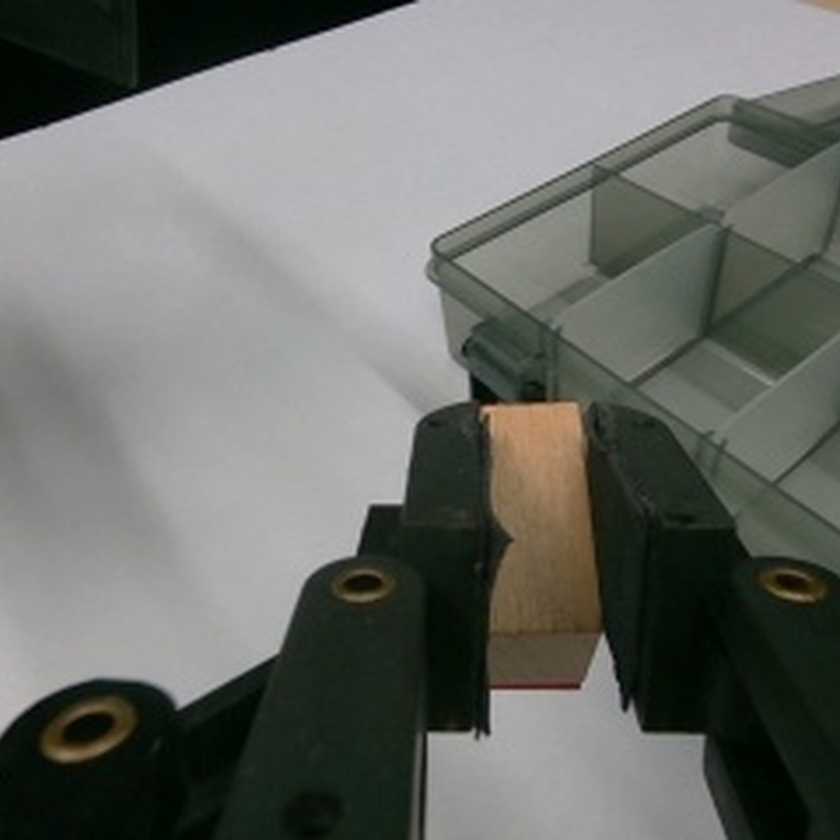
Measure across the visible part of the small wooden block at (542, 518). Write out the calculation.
True size ≈ 3.5 cm
Endpoints: (539, 404), (547, 687)
Size in pixels = sqrt((547 - 539)^2 + (687 - 404)^2) = 283 px
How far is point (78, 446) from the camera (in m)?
0.226
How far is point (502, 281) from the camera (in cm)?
23.3
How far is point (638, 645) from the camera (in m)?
0.074
